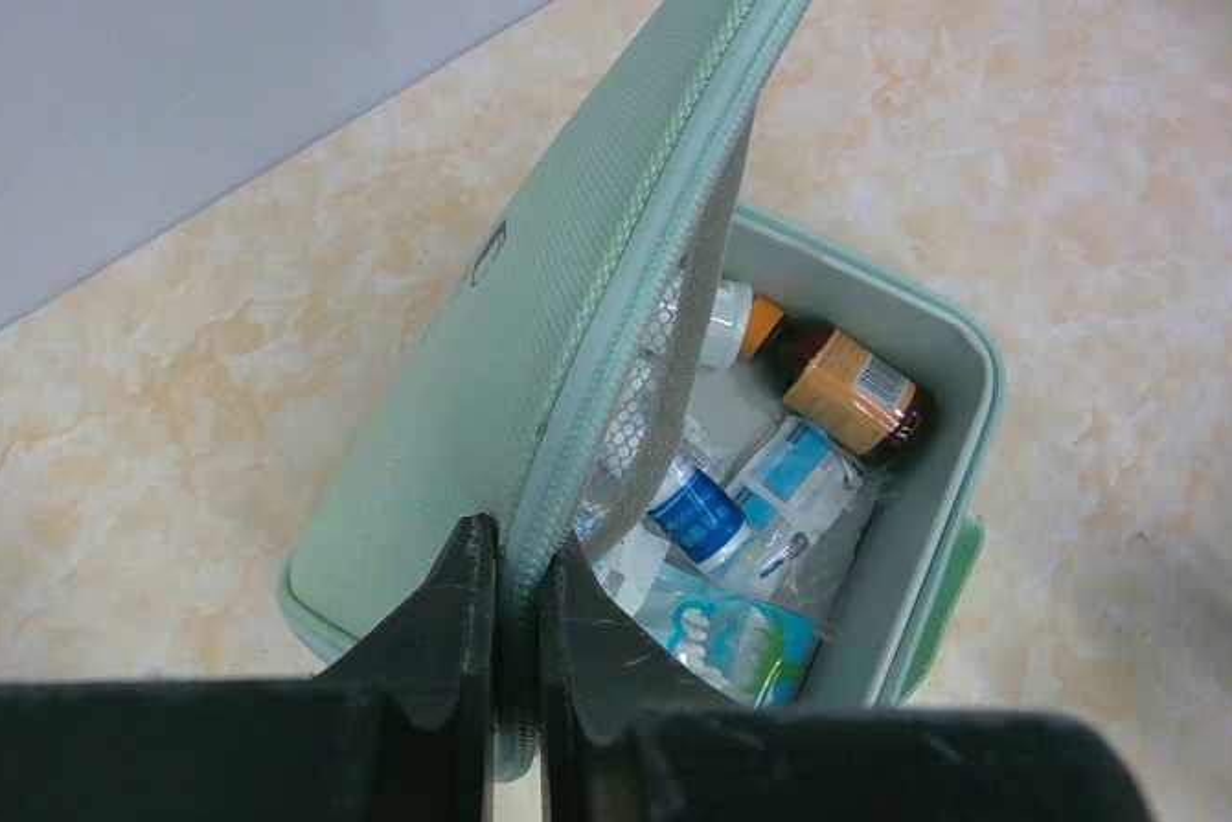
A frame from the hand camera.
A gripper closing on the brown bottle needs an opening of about 4.3 centimetres.
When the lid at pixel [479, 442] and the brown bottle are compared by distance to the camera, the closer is the lid.
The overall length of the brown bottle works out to 9.5 centimetres.
